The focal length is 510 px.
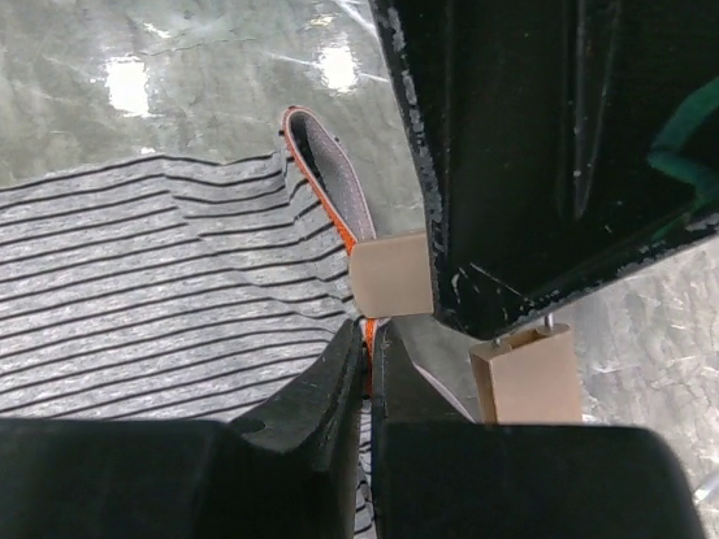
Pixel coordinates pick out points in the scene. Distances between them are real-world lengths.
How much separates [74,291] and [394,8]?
0.537 feet

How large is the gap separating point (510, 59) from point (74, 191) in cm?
17.0

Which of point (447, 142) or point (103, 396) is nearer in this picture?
point (447, 142)

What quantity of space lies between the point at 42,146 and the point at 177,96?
1.97 inches

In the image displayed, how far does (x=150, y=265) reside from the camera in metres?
0.187

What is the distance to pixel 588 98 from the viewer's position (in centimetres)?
6.1

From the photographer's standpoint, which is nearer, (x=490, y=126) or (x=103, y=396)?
(x=490, y=126)

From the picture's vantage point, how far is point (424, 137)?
7.6cm

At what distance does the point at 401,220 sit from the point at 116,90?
116 mm

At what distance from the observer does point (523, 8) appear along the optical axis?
0.060 meters

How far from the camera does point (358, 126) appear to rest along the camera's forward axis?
20.1 centimetres

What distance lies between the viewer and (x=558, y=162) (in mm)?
68

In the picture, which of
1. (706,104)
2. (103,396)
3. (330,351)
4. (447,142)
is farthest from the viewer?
(103,396)

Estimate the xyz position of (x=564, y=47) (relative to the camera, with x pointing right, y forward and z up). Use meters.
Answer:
(0.024, 0.059, 0.027)

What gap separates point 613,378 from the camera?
208mm

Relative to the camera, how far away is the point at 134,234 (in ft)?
0.614

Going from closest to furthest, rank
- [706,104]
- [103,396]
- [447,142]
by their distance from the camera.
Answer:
[706,104], [447,142], [103,396]

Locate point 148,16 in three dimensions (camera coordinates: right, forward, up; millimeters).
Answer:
(-79, 195, 95)

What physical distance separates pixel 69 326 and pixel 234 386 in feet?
0.199

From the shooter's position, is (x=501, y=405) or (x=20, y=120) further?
(x=20, y=120)

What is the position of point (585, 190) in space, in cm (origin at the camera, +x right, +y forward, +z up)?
(3.1, 6.8, 1.1)

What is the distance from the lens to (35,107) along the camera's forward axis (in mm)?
188

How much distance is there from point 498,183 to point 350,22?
0.506 ft
